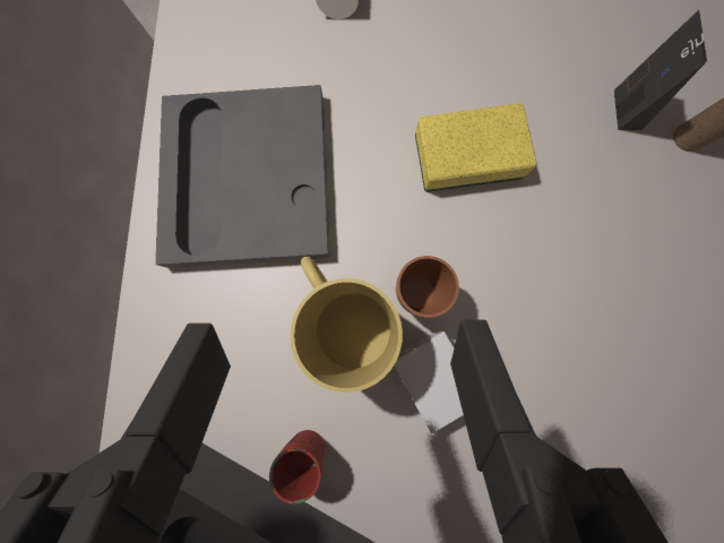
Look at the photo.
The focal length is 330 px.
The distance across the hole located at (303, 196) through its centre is 0.027 meters.
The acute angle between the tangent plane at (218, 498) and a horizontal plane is 90°.
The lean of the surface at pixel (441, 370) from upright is 90°.
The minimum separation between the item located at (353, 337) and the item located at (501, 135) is 0.132 meters.
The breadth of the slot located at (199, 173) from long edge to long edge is 0.049 meters.
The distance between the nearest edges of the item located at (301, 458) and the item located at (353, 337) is 0.065 meters.
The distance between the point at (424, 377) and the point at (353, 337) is 0.082 meters.
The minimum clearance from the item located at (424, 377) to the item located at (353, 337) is 0.006 meters.
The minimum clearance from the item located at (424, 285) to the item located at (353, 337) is 0.011 meters.
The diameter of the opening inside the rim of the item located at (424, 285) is 0.050 meters.
